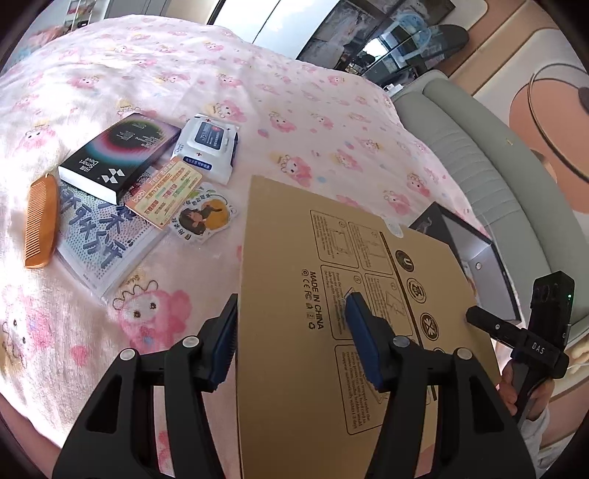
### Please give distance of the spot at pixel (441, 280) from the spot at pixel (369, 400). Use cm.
14.8 cm

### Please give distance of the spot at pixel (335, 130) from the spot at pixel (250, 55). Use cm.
51.3 cm

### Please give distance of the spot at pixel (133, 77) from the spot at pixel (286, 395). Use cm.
62.5 cm

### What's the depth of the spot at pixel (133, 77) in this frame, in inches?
12.5 in

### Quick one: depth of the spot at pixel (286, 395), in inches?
3.3 in

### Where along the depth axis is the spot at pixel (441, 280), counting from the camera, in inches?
7.3 in

